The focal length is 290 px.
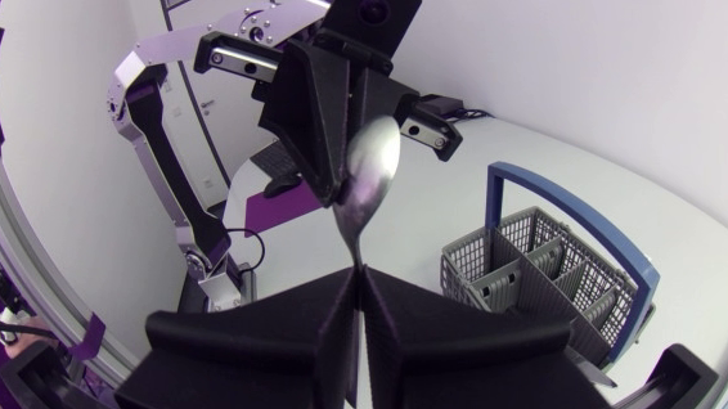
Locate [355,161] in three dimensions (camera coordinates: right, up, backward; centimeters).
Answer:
(-0.2, 1.3, -8.6)

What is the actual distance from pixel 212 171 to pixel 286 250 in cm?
252.9

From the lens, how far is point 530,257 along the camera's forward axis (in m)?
0.295

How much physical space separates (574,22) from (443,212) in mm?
605

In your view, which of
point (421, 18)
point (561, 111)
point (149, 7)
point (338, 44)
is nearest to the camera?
point (338, 44)

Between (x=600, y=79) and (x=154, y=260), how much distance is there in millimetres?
2370

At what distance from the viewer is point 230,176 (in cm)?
278.3

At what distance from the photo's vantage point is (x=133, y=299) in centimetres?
125.2

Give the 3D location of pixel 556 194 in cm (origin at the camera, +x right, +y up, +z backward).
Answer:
(15.3, 0.7, -19.7)

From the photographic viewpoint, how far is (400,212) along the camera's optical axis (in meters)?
0.627

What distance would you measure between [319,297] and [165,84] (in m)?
3.068

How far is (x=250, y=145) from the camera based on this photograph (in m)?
2.714

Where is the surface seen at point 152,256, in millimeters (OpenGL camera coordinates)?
(-1416, -361, -1566)

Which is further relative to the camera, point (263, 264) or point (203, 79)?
point (203, 79)

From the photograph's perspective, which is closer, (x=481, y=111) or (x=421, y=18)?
(x=481, y=111)

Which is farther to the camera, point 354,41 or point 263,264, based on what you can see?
point 263,264

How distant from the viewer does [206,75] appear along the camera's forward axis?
89.43 inches

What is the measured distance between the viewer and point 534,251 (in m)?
0.293

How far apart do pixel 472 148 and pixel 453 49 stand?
1.666 feet

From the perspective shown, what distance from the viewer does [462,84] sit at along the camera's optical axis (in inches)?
42.37

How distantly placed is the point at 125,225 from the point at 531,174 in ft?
6.559

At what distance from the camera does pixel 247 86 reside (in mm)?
2450

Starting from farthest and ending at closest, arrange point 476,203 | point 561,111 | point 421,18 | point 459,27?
point 421,18 > point 459,27 > point 561,111 > point 476,203
